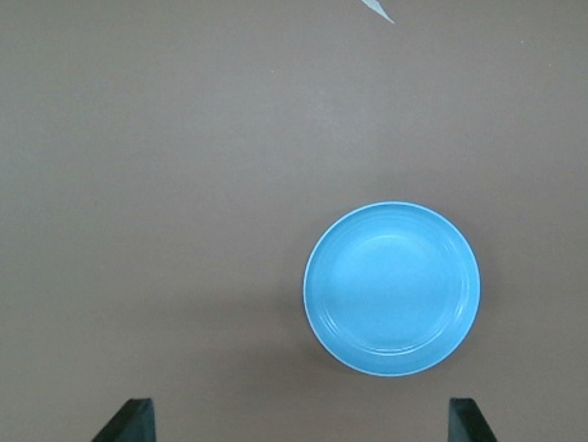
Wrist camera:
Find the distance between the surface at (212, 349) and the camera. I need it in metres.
0.589 m
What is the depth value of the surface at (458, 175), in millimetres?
558 mm
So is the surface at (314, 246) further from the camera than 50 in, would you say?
No
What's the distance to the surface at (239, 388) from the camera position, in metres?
0.590 m
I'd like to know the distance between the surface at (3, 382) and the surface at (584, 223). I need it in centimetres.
70.3 cm
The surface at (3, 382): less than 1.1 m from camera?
Yes
